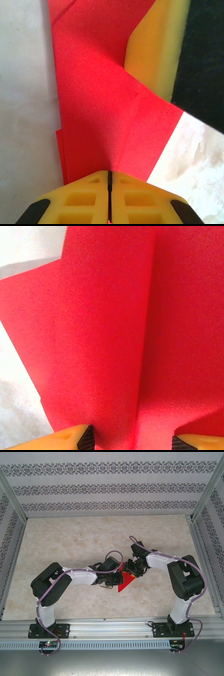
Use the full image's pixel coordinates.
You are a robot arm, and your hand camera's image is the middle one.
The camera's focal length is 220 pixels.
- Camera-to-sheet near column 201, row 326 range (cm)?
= 6.2
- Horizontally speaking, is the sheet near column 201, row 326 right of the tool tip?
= yes
